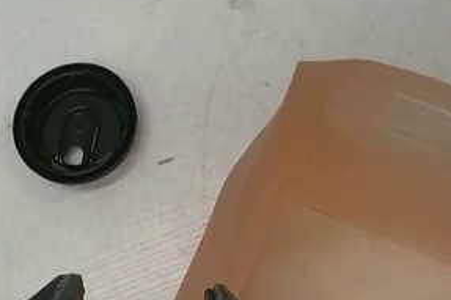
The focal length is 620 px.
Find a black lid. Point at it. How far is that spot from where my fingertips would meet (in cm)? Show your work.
Where the fingertips would meet: at (141, 293), depth ≈ 14.9 cm
Black lid: at (76, 113), depth ≈ 45.5 cm
Forward = object depth − fingertip depth = 45.5 − 14.9 = 30.6 cm
Right of the fingertips ≈ -5.8 cm
Down from the fingertips ≈ -9.7 cm
Distance = √(forward² + right² + down²) = √(30.6² + (-5.8)² + (-9.7)²) = 32.6 cm
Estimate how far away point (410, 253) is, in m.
0.41
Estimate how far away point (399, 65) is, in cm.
42.7
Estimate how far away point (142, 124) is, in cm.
45.1
